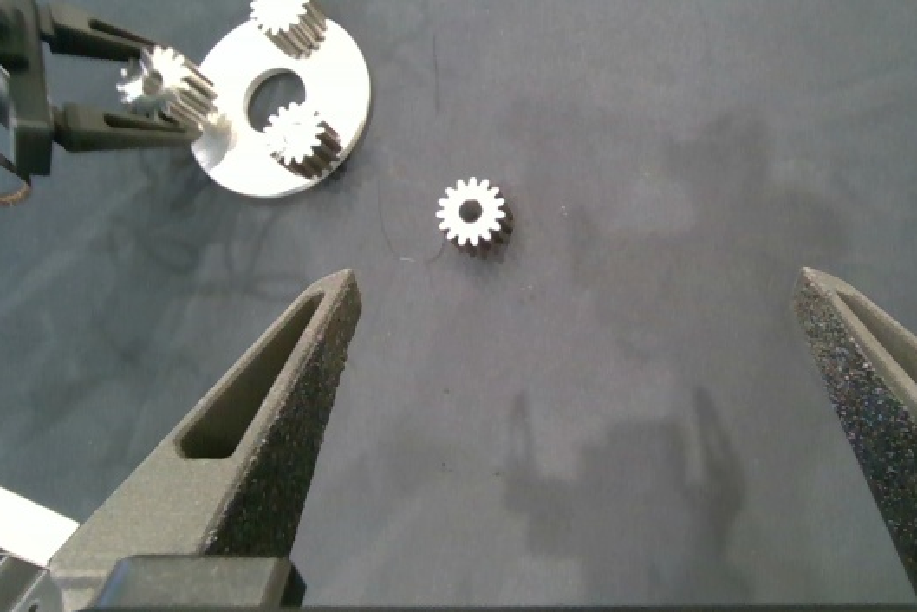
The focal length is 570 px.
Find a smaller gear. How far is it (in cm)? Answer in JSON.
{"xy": [475, 219], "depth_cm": 34.3}
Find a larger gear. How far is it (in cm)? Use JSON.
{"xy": [163, 87], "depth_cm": 34.4}
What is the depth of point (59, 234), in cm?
41.6
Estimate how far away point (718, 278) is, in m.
0.33
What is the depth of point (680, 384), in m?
0.32
